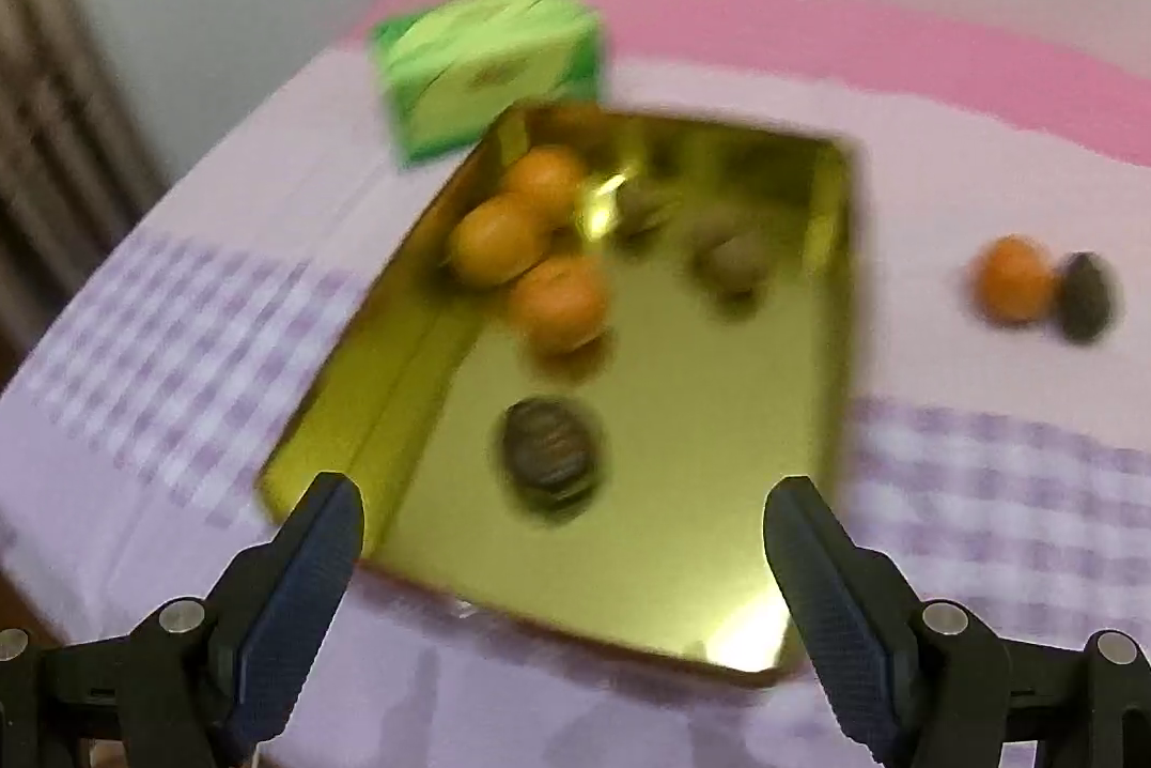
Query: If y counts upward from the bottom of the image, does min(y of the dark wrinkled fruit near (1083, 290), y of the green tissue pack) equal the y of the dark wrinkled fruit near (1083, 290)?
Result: yes
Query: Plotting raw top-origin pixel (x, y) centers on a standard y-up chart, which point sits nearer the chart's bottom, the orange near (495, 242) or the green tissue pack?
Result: the green tissue pack
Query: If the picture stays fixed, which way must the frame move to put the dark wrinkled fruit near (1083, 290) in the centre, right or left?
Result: right
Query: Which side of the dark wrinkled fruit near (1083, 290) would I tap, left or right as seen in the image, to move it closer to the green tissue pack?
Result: right
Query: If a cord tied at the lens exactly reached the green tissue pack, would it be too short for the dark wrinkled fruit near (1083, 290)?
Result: no
